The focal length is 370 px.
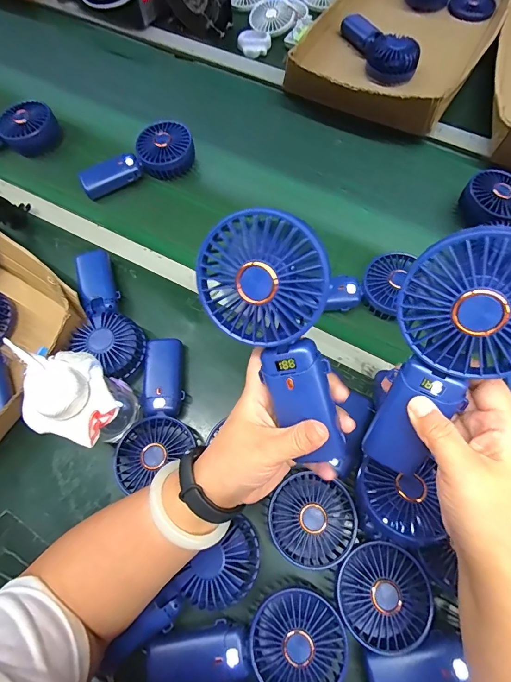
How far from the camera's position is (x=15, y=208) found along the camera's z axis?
54.1 cm

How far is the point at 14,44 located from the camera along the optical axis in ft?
2.455

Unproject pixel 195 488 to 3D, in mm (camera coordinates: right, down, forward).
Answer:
(-46, 112, 279)

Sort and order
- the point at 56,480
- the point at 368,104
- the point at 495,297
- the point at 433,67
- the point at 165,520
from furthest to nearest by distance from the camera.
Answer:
the point at 433,67 → the point at 368,104 → the point at 56,480 → the point at 165,520 → the point at 495,297

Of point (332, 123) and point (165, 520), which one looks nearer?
point (165, 520)

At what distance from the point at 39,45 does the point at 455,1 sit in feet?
2.820

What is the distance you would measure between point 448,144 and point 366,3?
1.220 feet

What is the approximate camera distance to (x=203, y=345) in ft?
1.592

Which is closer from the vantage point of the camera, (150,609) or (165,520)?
(165,520)

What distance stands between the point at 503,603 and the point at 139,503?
0.853 ft

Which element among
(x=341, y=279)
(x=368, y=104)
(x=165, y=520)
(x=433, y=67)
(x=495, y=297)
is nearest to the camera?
(x=495, y=297)

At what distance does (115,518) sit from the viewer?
1.028ft

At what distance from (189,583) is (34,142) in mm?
666

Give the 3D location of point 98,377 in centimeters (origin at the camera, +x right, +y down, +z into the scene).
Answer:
(-14.5, 3.4, 33.9)

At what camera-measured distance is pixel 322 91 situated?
606 millimetres

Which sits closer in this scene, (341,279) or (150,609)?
(150,609)

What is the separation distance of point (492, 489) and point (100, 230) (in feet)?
1.808

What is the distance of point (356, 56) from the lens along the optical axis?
67.8 cm

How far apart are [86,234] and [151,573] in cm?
45.0

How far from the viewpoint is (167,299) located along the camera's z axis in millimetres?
496

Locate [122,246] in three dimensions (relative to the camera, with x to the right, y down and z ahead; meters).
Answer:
(-0.194, -0.137, 0.534)

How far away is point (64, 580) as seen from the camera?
306 millimetres

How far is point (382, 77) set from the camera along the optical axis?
641 mm
